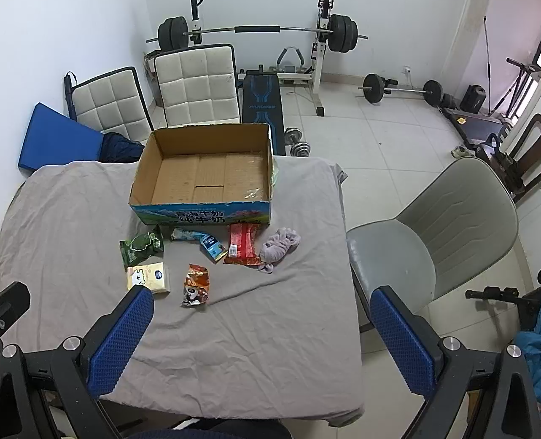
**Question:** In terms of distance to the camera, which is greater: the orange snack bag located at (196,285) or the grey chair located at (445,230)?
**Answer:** the grey chair

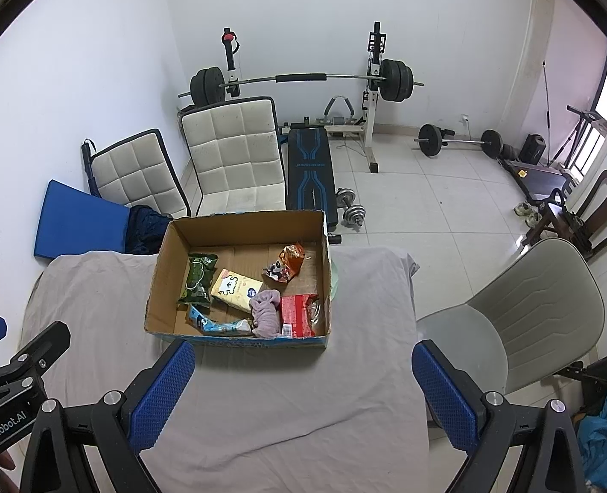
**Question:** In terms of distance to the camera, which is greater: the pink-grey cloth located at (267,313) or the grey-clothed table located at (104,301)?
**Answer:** the grey-clothed table

